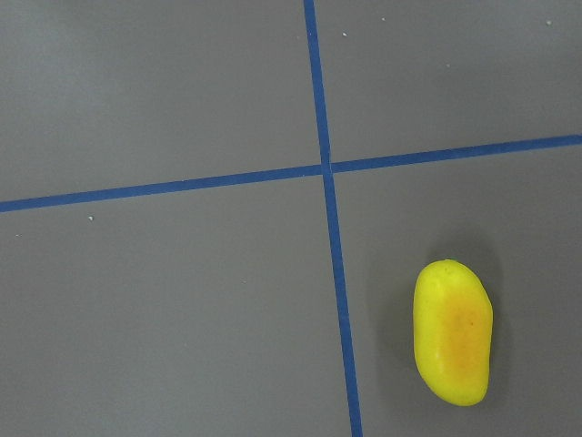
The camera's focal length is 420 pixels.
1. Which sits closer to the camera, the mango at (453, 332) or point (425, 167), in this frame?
The mango at (453, 332)
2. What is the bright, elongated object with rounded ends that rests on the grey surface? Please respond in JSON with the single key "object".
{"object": "mango"}
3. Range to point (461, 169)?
About 383 millimeters
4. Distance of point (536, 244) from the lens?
About 378 millimeters
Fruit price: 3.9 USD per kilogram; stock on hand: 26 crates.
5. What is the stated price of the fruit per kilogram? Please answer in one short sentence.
The stated price of the fruit is 3.9 USD per kilogram.
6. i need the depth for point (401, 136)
About 386 millimeters
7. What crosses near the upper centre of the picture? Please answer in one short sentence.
Two blue lines cross there.
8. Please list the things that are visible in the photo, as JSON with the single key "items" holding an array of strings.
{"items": ["yellow mango", "blue lines", "grey surface"]}
